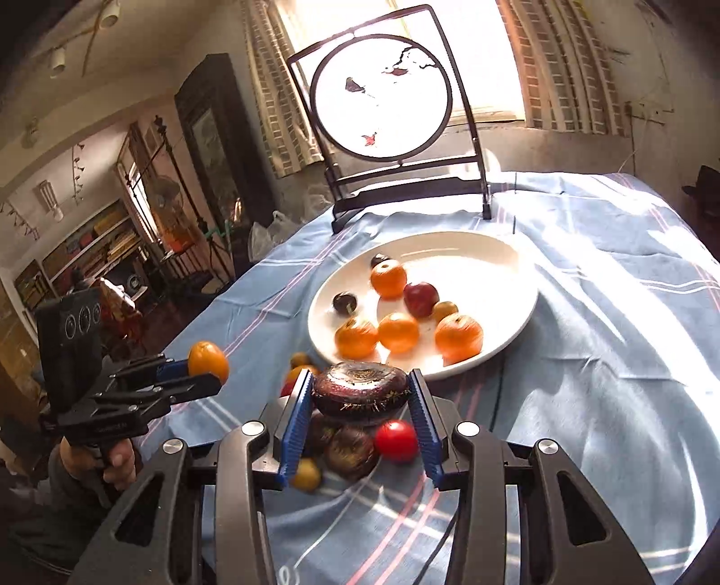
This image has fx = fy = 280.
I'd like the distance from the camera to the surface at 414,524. Roughly 0.137 metres.
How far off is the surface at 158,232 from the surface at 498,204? About 3.698 metres apart.
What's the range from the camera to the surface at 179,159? 1.651 metres, roughly.
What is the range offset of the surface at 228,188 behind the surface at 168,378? 1.397 metres, approximately.
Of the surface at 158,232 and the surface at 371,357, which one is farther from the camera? The surface at 158,232 is farther.
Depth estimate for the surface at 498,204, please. About 0.497 metres.
